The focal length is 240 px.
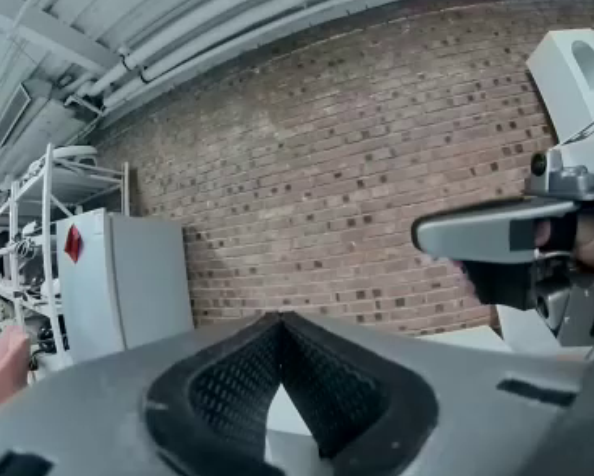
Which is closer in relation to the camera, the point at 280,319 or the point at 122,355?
the point at 122,355

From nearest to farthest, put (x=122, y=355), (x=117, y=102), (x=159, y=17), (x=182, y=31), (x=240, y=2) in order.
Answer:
(x=122, y=355) < (x=240, y=2) < (x=182, y=31) < (x=159, y=17) < (x=117, y=102)

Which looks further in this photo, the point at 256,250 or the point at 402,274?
the point at 256,250

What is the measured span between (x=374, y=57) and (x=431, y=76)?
0.323 m

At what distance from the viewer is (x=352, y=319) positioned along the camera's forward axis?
1.208 metres

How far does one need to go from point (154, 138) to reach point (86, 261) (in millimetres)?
1080

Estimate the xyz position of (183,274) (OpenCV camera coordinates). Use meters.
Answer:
(-0.663, 0.231, 1.369)

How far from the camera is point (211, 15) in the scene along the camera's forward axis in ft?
3.008

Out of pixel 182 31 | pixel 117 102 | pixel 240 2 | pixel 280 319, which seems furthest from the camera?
pixel 117 102

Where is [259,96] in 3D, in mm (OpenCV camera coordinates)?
(-215, -843, 1288)

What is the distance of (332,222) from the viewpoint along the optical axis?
121.2 centimetres

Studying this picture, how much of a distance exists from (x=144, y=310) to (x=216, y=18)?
5.920ft

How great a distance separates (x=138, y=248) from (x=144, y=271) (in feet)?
0.388

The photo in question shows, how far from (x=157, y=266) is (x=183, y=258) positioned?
0.700 ft

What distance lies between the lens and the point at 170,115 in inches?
58.80

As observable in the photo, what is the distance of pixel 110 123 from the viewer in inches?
67.73

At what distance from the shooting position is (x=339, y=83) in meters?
1.154

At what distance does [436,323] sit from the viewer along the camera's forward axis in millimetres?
1096

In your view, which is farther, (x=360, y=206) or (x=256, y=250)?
(x=256, y=250)

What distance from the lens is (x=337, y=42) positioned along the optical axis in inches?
44.81

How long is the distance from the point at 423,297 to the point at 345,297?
36.8 cm

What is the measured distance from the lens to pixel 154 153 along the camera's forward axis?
1.542 meters

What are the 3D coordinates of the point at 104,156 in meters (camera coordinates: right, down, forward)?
(-1.745, -0.689, 1.743)
